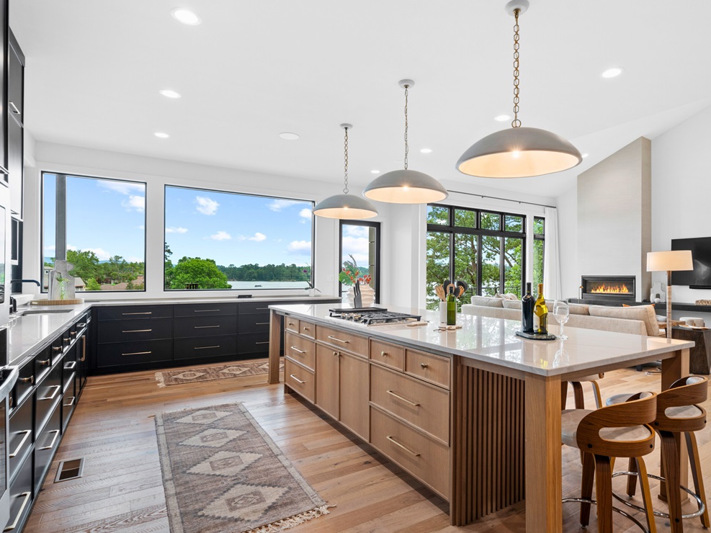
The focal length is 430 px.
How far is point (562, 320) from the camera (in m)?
2.05
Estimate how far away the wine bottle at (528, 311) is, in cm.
223.6
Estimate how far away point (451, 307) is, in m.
2.58
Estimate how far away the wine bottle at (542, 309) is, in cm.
220.5
